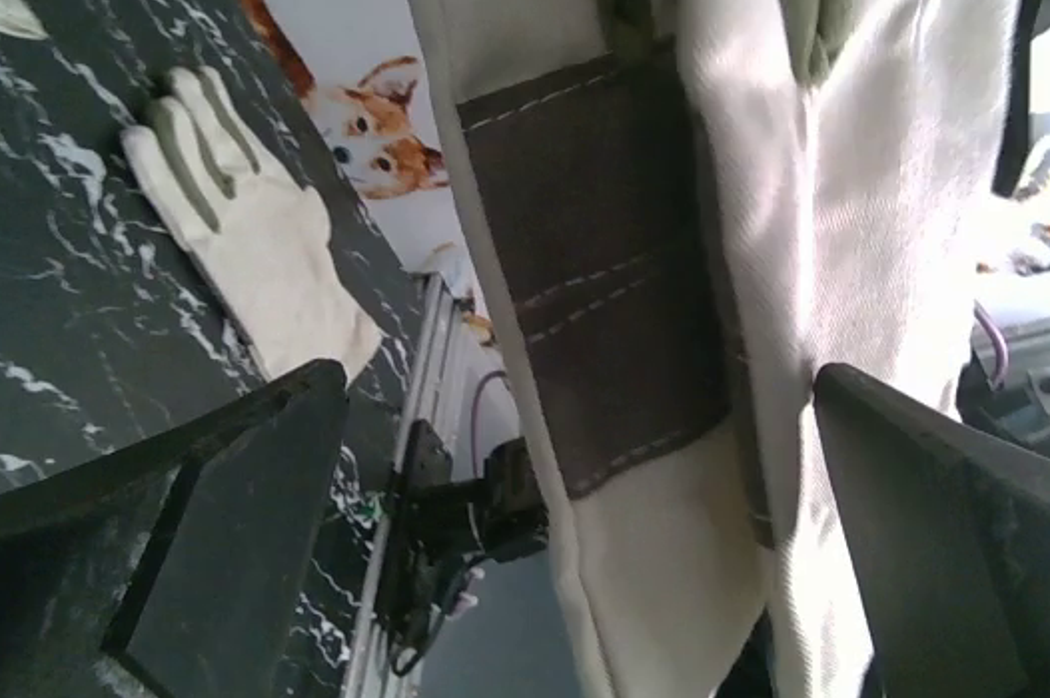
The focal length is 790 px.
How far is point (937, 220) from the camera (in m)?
0.167
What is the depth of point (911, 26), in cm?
14.8
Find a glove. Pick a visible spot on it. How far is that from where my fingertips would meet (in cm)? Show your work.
Where the fingertips would meet: pixel (577, 376), depth ≈ 14.9 cm
Glove: pixel (252, 230), depth ≈ 54.8 cm
Ahead = object depth - fingertip depth = 54.8 - 14.9 = 39.9 cm
Right of the fingertips ≈ -23.0 cm
Down from the fingertips ≈ -5.2 cm
Total distance = √(ahead² + right² + down²) = √(39.9² + (-23.0)² + (-5.2)²) = 46.3 cm
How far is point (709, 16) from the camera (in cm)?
10.3
